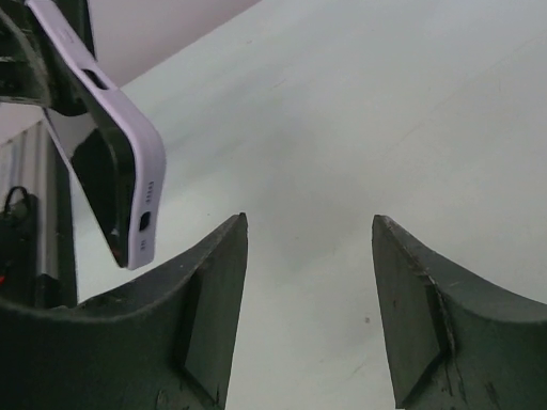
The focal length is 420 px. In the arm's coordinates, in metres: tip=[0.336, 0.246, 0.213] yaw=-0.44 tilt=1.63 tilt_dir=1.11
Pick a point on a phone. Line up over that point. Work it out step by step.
Phone: at (109, 145)
Spot straight below the gripper: (401, 382)
Gap right in the picture: about -0.063 m
Gap up in the picture: about 0.020 m
Picture right, in the arm's axes = (cos(yaw), sin(yaw)) = (cos(-0.44), sin(-0.44)) = (0.905, -0.426)
Picture up, in the arm's axes = (-sin(yaw), cos(yaw)) = (0.426, 0.905)
Move = gap right * picture right + gap up * picture up = -0.063 * (0.905, -0.426) + 0.020 * (0.426, 0.905) = (-0.048, 0.045) m
Target = tip + move = (0.336, 0.246) + (-0.048, 0.045) = (0.288, 0.291) m
Distance to move = sqrt((-0.048)^2 + 0.045^2) = 0.066 m
Lined up before the move (within 0.02 m)? 0.066 >= 0.02, so no
